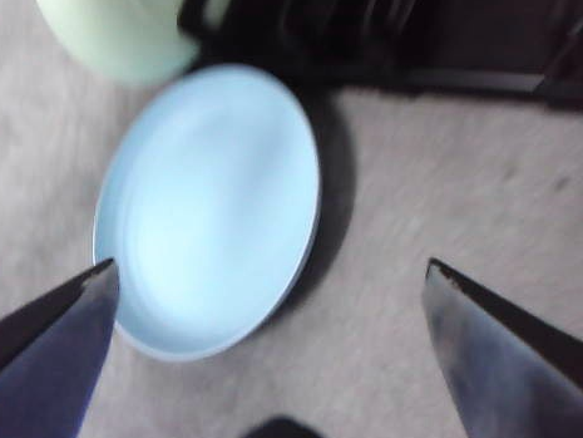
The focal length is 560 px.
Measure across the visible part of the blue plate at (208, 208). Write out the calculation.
Real size ≈ 19.6 cm
Opposite edges: (154, 355), (260, 72)
Size in the image = √((260 - 154)² + (355 - 72)²) = 302 px
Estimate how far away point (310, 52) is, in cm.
33.9
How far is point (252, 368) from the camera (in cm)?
34.5
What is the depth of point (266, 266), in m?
0.357
